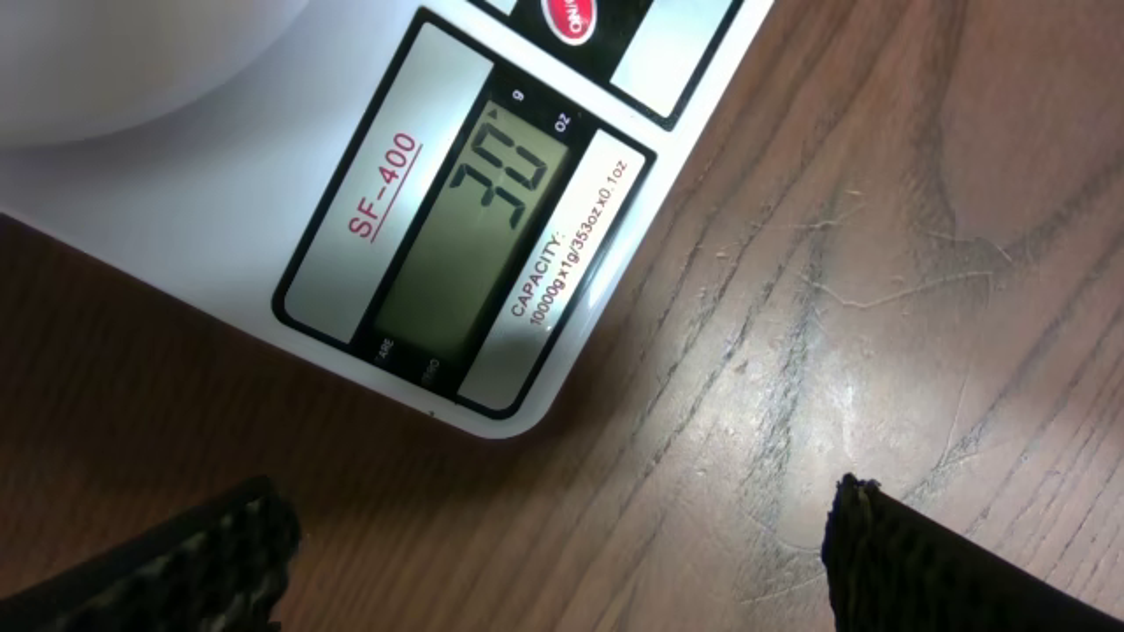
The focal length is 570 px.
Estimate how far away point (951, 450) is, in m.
0.16
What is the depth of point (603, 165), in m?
0.12
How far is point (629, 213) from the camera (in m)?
0.13
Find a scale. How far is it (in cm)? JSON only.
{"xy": [392, 202], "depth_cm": 11.6}
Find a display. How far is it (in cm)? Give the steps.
Pixel: (485, 209)
Opposite edges: (417, 346), (528, 123)
Size in the image = sqrt((528 - 417)**2 + (346 - 123)**2) = 249 px
Actual size ~ 5.2 cm
Depth = focal length * actual size / size in the image = 570 * 5.2 / 249 = 11.9 cm
